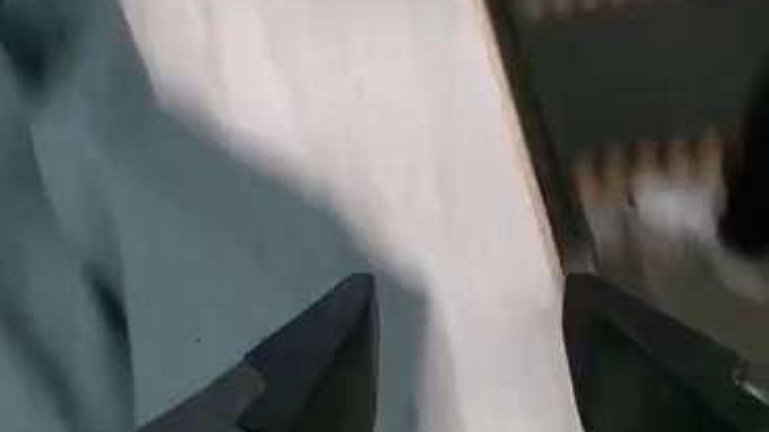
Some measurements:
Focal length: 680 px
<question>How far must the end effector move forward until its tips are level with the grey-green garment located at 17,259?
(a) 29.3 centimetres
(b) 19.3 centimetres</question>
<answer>(b)</answer>
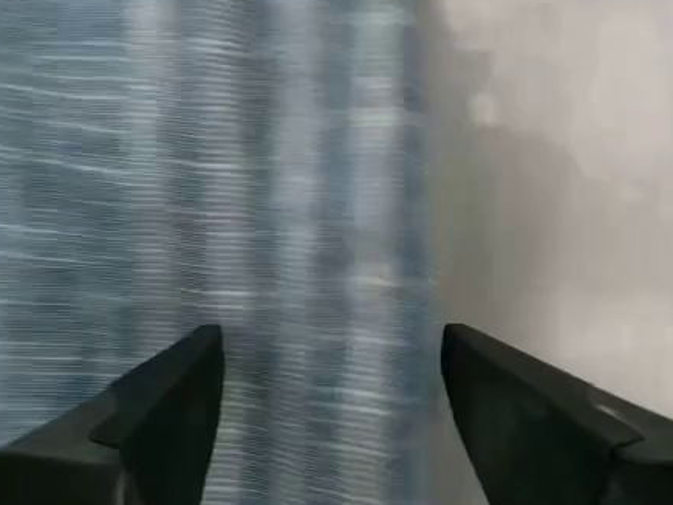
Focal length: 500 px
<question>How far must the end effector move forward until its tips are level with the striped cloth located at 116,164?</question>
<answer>1.4 centimetres.</answer>
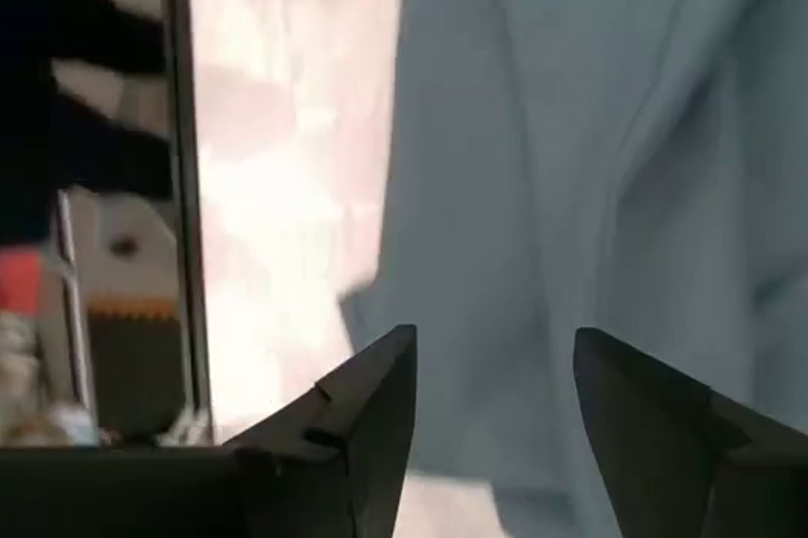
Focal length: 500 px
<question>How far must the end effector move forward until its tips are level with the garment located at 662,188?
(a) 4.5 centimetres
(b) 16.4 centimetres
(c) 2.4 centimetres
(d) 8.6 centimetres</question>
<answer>(d)</answer>
